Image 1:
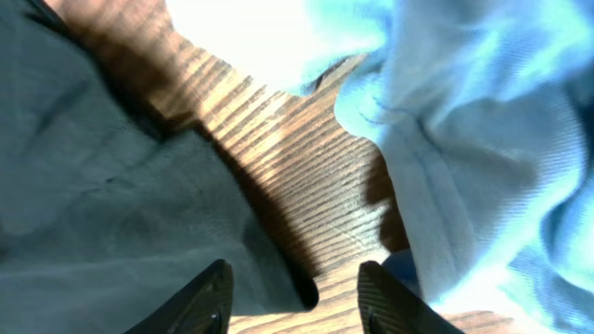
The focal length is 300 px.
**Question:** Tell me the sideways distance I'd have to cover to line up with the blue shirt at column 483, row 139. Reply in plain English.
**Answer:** 0.047 m to the right to line up with the blue shirt at column 483, row 139.

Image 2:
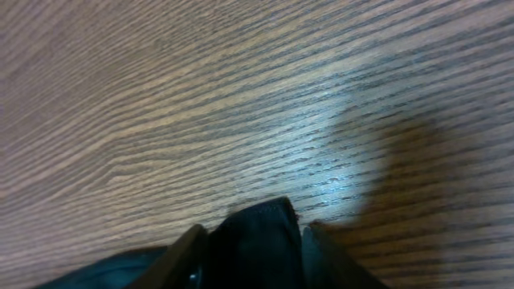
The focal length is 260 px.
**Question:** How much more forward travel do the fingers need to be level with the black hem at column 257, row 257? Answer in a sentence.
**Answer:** It's 0.006 m.

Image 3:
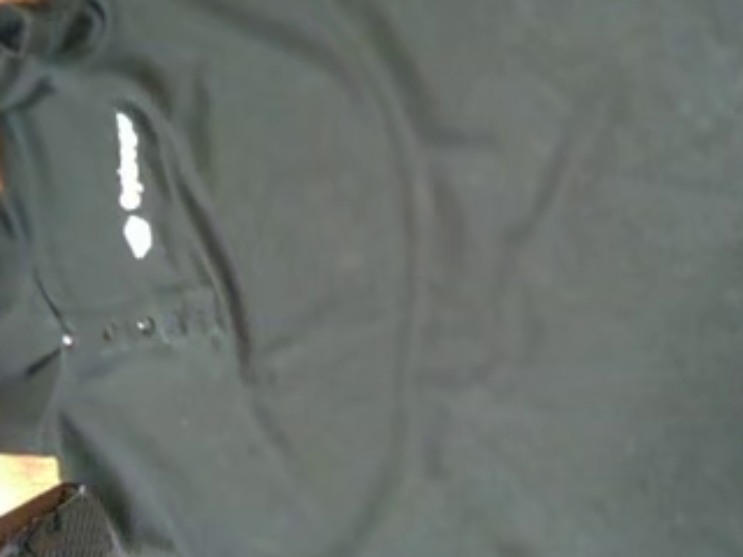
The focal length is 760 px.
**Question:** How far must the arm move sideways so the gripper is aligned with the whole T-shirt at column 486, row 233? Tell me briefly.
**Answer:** Should be 0.024 m to the right.

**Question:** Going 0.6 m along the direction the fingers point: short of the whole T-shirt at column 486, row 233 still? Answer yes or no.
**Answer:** No

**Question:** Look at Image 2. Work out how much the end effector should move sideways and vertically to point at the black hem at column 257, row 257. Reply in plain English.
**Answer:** 0.001 m to the right and 0.016 m down to line up with the black hem at column 257, row 257.

